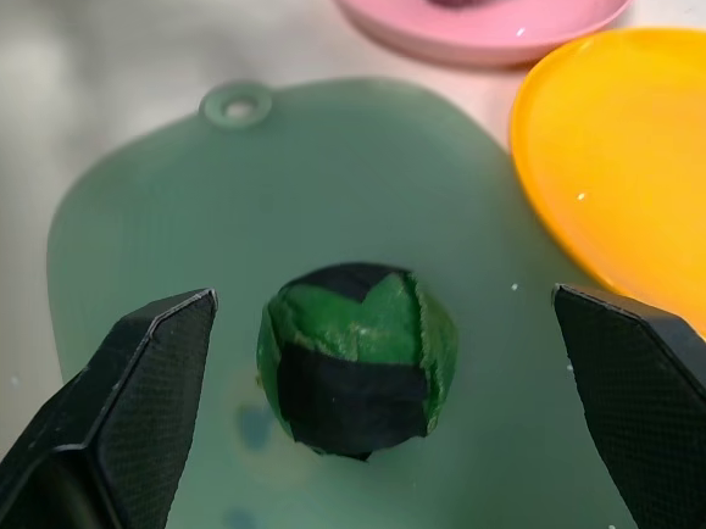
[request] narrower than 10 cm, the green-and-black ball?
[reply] Yes
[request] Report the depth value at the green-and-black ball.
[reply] Somewhere near 13 cm.
